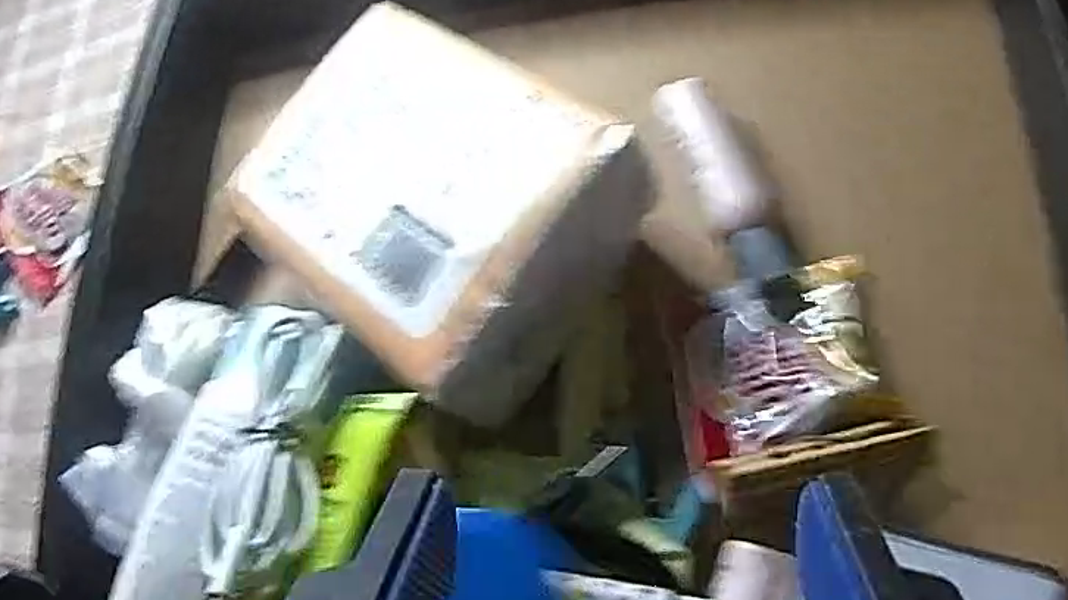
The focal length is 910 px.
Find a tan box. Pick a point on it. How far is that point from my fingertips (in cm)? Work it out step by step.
Where the fingertips would meet: pixel (631, 513), depth ≈ 12.9 cm
Tan box: pixel (453, 203), depth ≈ 22.3 cm
Forward = object depth − fingertip depth = 22.3 − 12.9 = 9.4 cm
Right of the fingertips ≈ -4.3 cm
Down from the fingertips ≈ -5.1 cm
Straight-line distance = √(forward² + right² + down²) = √(9.4² + (-4.3)² + (-5.1)²) = 11.5 cm
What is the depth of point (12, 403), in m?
0.302
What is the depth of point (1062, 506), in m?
0.215
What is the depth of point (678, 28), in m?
0.300
